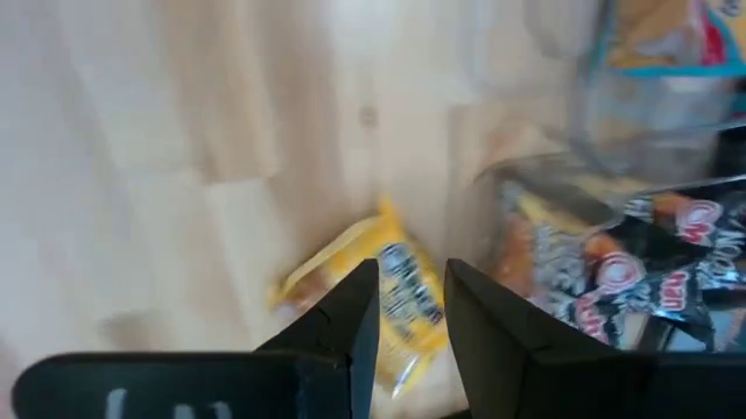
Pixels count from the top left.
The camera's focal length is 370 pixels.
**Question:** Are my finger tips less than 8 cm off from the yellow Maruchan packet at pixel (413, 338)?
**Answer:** No

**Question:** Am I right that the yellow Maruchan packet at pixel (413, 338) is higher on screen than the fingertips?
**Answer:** No

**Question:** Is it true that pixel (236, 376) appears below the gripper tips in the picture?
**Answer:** Yes

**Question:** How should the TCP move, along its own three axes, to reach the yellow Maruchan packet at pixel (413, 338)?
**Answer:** 0.9 cm to the right, then 11.6 cm down, then 11.4 cm forward

